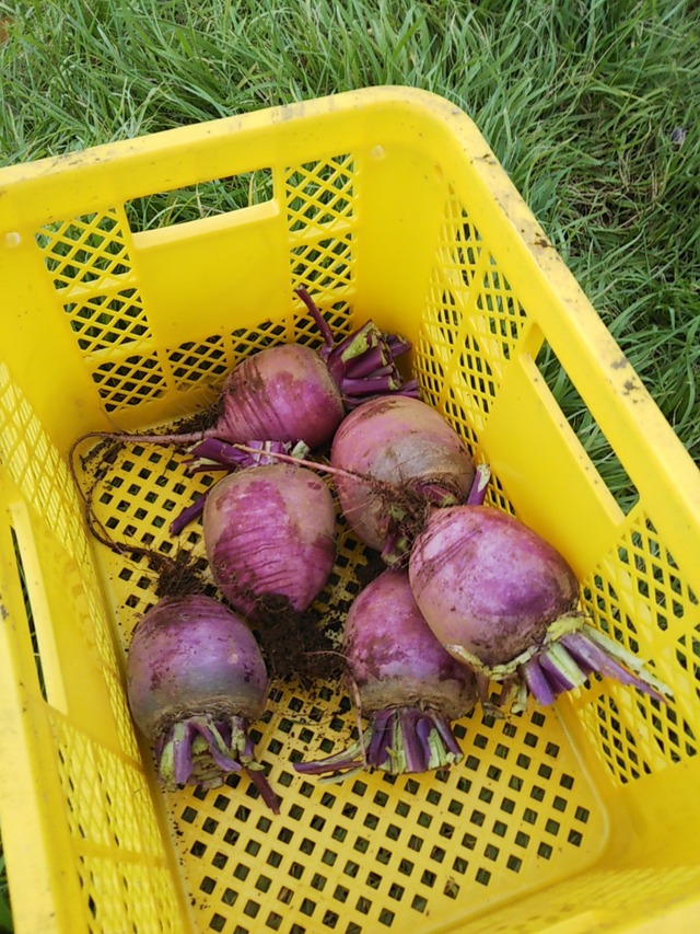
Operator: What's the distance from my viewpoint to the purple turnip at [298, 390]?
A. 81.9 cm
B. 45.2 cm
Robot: A. 81.9 cm
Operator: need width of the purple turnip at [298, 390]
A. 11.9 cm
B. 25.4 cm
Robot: A. 11.9 cm
